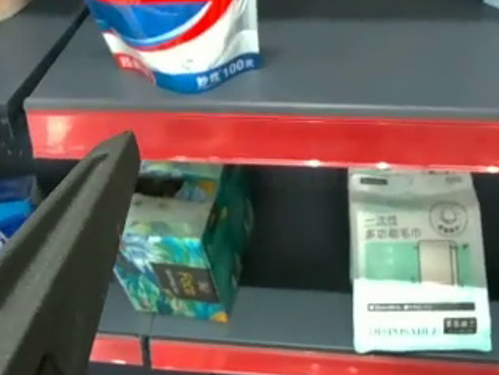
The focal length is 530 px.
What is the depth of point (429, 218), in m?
0.70
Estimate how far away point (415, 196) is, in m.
0.72
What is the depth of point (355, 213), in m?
0.70
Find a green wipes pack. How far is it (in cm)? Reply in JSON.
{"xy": [421, 309], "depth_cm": 68.5}
